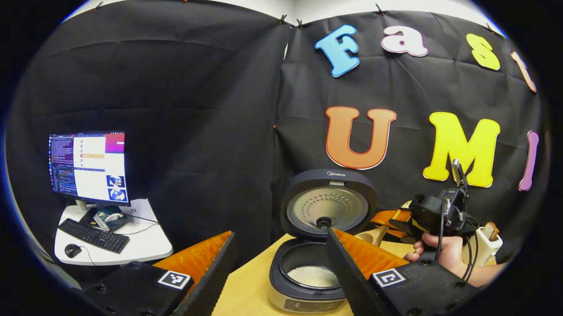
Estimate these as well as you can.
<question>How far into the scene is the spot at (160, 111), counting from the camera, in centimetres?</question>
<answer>63.0 cm</answer>
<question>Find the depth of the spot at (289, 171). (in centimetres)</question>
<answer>91.1 cm</answer>
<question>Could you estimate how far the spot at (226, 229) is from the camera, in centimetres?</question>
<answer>87.7 cm</answer>
